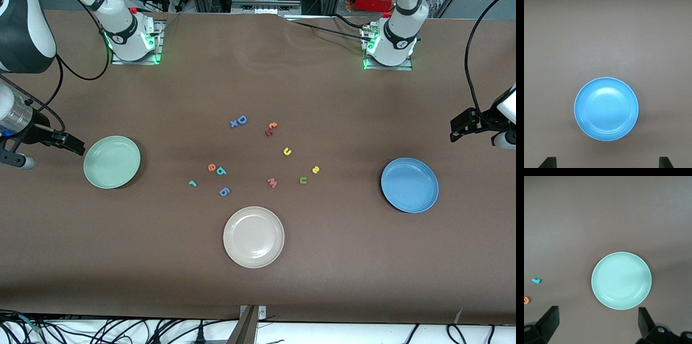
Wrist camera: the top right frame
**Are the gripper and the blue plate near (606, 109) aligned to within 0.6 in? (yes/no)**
no

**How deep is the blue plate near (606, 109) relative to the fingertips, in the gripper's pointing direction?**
about 38.5 cm

